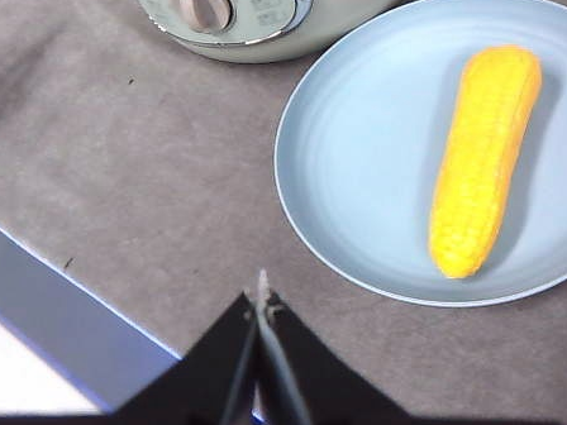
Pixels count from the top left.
longest dimension the corn
(in inches)
Answer: 5.1
Given the plate and the corn, return the one closer to the camera.
Answer: corn
